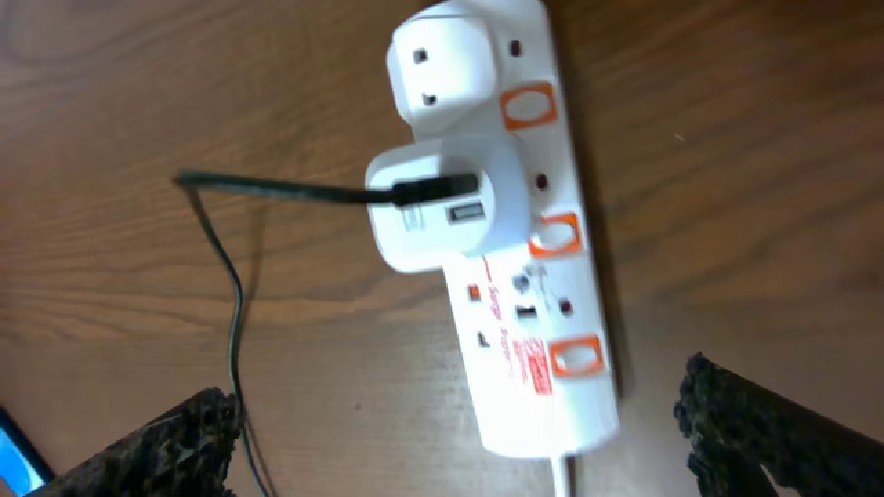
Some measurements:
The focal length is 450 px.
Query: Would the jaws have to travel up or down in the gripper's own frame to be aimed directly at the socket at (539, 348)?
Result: down
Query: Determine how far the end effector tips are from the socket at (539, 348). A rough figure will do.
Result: 0.11 metres
